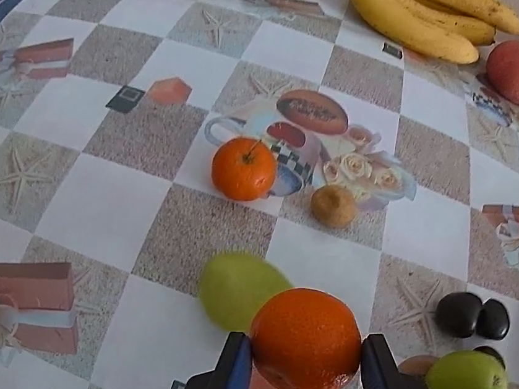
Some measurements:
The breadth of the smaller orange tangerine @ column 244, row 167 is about 3.6cm.
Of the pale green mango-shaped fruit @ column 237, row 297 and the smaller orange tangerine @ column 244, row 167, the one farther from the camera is the smaller orange tangerine.
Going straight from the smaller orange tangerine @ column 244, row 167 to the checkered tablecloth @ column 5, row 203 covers 15.2cm.
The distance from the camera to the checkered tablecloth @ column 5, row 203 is 17.9cm.
